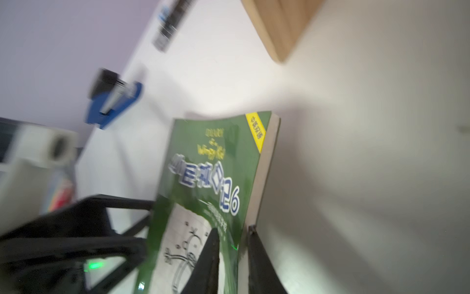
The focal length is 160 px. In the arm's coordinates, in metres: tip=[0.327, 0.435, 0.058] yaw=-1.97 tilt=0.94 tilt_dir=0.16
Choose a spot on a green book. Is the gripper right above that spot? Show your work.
Green book: at (219, 153)
Where the gripper would land: (267, 226)
Error right in the image ≈ -0.034 m
Error up in the image ≈ 0.056 m
Image right, in the arm's axes = (cos(yaw), sin(yaw)) = (cos(-1.97), sin(-1.97)) = (-0.389, -0.921)
Image up, in the arm's axes = (-sin(yaw), cos(yaw)) = (0.921, -0.389)
Move = error right · image right + error up · image up = -0.034 · (-0.389, -0.921) + 0.056 · (0.921, -0.389) = (0.065, 0.010) m
Goal = tip + move = (0.327, 0.435) + (0.065, 0.010) = (0.392, 0.445) m
Distance to move = √(0.065² + 0.010²) = 0.066 m
Lined up (within 0.02 m)? 0.066 ≥ 0.02, so no
